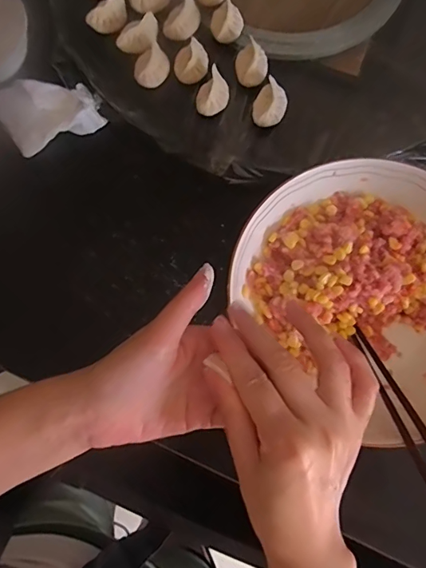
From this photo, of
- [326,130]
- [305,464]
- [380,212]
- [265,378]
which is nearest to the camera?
[305,464]

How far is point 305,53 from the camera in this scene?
532 mm

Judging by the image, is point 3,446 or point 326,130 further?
point 326,130

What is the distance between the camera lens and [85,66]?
54.6 cm

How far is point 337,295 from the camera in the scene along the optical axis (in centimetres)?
42.9

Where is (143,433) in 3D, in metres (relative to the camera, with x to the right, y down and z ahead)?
(-0.043, 0.093, 0.278)

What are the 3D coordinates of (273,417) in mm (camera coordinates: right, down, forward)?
(32, 71, 235)

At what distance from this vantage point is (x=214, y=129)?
504 mm

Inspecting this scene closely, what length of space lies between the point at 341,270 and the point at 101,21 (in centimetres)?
39.8

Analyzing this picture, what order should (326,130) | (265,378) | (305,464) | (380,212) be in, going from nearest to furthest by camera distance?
(305,464), (265,378), (380,212), (326,130)

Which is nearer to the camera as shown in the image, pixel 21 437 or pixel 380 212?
pixel 21 437

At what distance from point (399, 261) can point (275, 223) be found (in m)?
0.126

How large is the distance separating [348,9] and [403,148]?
0.194 metres

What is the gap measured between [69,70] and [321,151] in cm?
30.8

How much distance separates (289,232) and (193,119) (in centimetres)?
17.8

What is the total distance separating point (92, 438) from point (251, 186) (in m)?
0.327

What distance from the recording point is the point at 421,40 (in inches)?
21.61

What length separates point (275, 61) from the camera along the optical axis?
1.725ft

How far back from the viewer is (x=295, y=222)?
0.456 metres

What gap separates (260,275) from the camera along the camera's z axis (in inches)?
17.55

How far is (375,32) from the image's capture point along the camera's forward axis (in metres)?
0.556

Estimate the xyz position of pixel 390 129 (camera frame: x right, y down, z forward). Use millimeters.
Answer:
(198, -172, 499)
